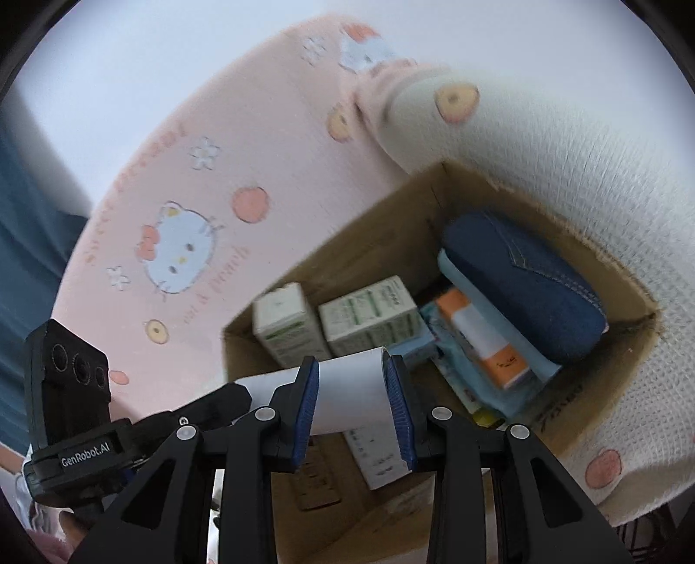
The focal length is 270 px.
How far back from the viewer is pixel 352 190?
376 millimetres

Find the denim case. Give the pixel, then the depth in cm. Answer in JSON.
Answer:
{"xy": [530, 282], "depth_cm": 15.4}

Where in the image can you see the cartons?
[365,317]

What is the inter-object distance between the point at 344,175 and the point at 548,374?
0.35 metres

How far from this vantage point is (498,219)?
19.4 centimetres

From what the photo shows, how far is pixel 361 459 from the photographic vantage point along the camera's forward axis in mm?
276

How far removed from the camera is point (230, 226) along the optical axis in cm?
40.1

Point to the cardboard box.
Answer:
[608, 360]

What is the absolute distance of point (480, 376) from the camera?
0.22 meters

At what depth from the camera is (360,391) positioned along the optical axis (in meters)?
0.13

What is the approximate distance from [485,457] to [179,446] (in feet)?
0.28

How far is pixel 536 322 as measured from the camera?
14.5 centimetres

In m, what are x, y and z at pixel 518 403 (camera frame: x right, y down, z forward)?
(0.156, 0.102, 0.191)

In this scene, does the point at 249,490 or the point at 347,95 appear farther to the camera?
the point at 347,95

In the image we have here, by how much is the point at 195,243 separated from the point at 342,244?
0.29m

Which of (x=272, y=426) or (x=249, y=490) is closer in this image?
(x=249, y=490)

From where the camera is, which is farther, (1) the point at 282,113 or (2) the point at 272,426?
(1) the point at 282,113

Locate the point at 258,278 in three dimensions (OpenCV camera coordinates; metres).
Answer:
(-0.155, -0.022, 0.454)

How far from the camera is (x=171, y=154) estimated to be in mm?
313

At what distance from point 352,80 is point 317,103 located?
61mm
